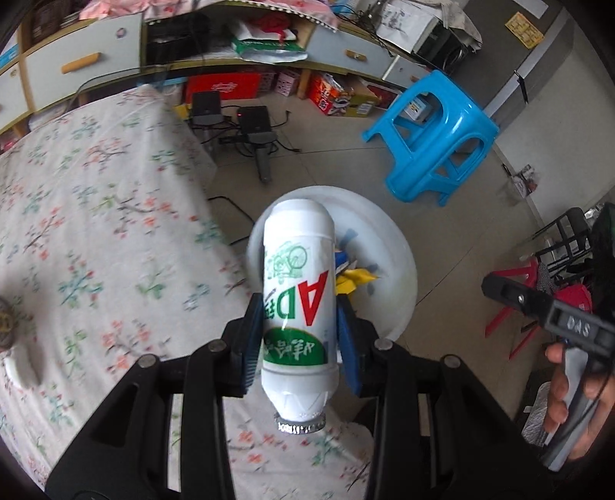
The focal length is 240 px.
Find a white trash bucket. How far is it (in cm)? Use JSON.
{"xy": [368, 235], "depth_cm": 30.0}
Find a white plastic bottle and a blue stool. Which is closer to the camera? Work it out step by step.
White plastic bottle: pixel (300, 377), depth ≈ 8.8 cm
Blue stool: pixel (457, 120), depth ≈ 55.3 cm
Depths: 8.8 < 55.3
Closer: white plastic bottle
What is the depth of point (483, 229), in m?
1.02
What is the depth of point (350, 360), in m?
0.08
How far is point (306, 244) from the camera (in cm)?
10.6
